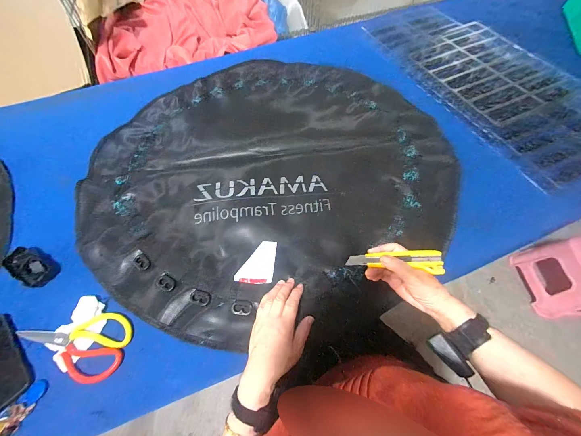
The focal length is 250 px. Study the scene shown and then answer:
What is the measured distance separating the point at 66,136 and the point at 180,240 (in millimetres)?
613

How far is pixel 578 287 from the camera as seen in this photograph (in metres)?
1.003

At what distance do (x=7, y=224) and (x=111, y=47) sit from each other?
3.832 ft

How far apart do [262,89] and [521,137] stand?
0.758 m

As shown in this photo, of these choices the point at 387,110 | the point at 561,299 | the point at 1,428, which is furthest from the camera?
the point at 561,299

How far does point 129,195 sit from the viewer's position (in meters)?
0.608

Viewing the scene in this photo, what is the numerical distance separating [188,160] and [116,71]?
1118 mm

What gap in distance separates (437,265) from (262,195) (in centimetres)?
38.9

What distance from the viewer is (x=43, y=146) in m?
0.745

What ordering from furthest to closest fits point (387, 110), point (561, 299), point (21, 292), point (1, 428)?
point (561, 299), point (387, 110), point (21, 292), point (1, 428)

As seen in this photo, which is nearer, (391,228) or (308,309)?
(308,309)

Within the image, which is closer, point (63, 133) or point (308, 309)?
point (308, 309)

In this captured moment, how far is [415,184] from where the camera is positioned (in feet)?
2.012

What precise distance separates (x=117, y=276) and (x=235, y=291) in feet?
0.829

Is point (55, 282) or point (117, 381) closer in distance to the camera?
point (117, 381)

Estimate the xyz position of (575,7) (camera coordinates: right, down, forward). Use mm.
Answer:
(1124, -829, 993)

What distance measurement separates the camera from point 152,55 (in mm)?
1360

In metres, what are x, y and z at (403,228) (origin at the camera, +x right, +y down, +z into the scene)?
(0.254, 0.023, 0.565)

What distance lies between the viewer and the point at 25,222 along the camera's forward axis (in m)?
0.610

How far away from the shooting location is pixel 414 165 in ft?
2.084

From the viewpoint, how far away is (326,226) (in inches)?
22.54

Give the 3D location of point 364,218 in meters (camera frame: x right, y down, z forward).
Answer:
(0.172, 0.001, 0.580)

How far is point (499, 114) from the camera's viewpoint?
2.188 feet
